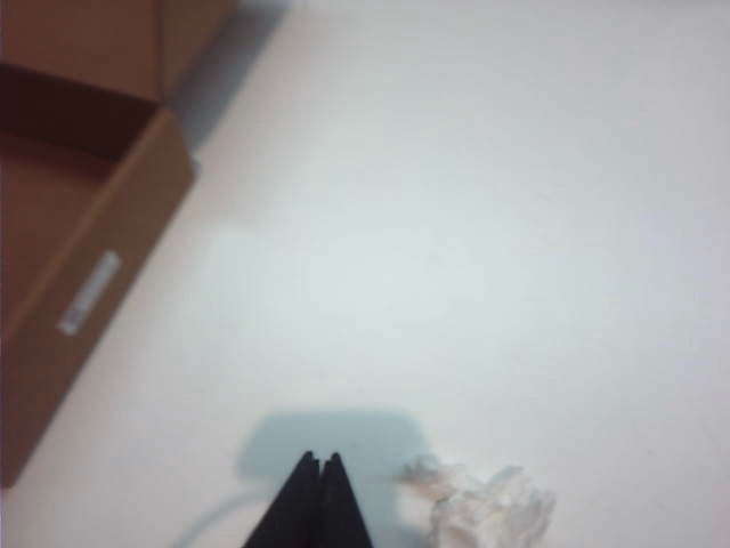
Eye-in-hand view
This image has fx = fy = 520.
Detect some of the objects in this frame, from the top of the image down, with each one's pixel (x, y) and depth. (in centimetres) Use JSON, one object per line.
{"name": "brown cardboard box", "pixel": [142, 48], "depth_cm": 29.4}
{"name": "brown cardboard box", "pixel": [91, 177], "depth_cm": 31.5}
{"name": "crumpled white tissue", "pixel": [507, 510], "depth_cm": 24.2}

